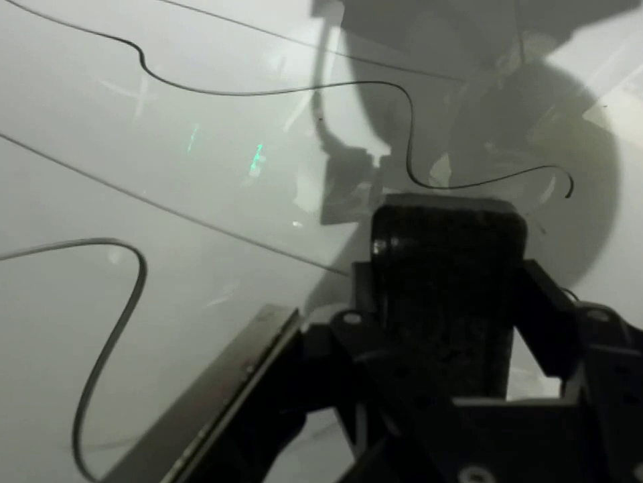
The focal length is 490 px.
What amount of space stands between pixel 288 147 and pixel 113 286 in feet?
0.414

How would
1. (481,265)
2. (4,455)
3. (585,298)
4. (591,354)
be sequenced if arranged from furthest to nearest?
(585,298) → (4,455) → (481,265) → (591,354)

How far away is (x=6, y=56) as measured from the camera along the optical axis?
30.4cm

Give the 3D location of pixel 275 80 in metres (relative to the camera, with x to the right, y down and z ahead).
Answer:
(-0.030, -0.106, 0.326)

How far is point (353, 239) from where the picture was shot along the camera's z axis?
0.285 meters

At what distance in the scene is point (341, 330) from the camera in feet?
0.388

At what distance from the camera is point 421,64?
350 mm

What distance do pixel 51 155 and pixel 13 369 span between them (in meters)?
0.114

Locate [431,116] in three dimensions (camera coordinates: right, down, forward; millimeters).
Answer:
(75, -86, 332)

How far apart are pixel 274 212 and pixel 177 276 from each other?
0.064 meters

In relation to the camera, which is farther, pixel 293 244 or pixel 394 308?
pixel 293 244

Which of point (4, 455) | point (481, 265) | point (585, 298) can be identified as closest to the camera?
point (481, 265)

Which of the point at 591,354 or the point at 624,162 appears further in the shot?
the point at 624,162

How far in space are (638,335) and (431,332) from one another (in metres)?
0.059

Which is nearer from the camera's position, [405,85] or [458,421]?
[458,421]

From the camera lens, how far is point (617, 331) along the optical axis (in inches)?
4.48

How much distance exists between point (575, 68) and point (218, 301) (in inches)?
12.50

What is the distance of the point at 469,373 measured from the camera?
0.518ft

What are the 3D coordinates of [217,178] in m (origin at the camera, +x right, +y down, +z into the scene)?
(-0.060, -0.037, 0.290)

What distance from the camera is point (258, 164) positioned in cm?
29.8

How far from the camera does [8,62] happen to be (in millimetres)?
302

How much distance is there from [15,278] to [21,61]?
0.137 meters

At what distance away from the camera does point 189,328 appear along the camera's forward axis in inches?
9.95
